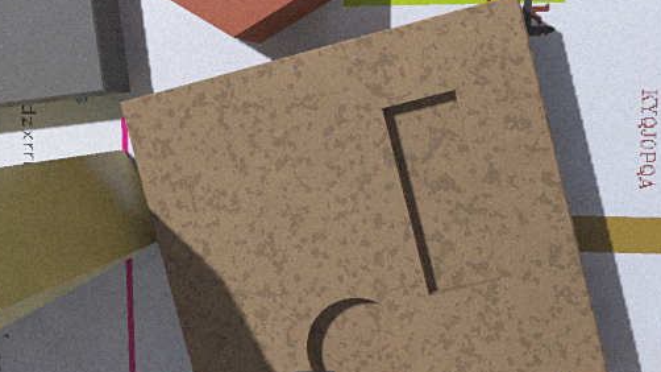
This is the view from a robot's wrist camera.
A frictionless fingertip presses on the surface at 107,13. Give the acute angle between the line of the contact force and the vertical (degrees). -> 90
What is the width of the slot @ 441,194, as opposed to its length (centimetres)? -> 1.6
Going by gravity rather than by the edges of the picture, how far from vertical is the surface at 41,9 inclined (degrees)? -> 90
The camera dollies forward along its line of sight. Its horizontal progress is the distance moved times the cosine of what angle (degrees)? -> 76
